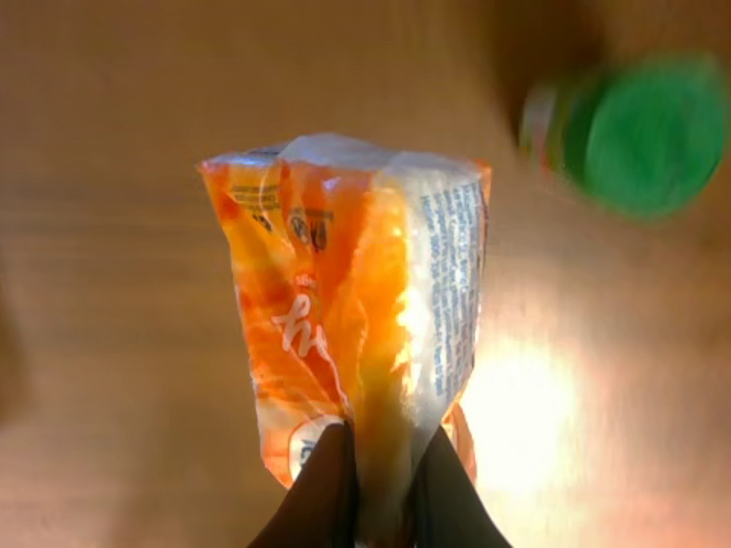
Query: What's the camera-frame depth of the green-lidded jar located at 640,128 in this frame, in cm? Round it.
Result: 21 centimetres.
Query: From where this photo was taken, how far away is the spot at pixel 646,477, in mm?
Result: The camera is 393 millimetres from the spot at pixel 646,477.
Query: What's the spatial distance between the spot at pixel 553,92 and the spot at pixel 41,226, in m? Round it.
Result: Approximately 0.29 metres.
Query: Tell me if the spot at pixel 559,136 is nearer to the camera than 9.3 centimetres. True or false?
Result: false
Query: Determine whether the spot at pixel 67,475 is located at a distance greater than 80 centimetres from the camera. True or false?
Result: false
